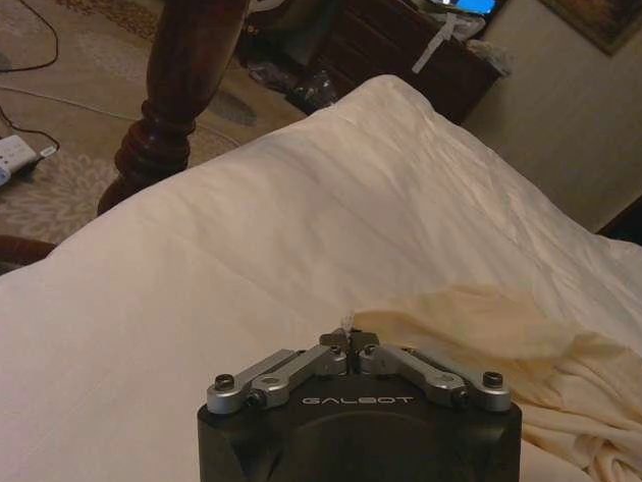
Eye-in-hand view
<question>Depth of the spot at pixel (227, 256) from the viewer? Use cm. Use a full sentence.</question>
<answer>From where the picture was taken, the spot at pixel (227, 256) is about 27.8 cm away.</answer>
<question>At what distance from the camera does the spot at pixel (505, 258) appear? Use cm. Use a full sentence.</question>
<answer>The spot at pixel (505, 258) lies at roughly 60.8 cm from the camera.</answer>
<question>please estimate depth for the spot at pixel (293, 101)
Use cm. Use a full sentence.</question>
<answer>Measured from the camera, the spot at pixel (293, 101) is 284.4 cm away.</answer>
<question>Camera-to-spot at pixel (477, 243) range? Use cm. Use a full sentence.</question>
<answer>From the lens, the spot at pixel (477, 243) is about 59.0 cm away.</answer>
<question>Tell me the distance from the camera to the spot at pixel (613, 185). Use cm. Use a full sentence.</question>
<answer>The photo places the spot at pixel (613, 185) at a depth of 326.2 cm.</answer>
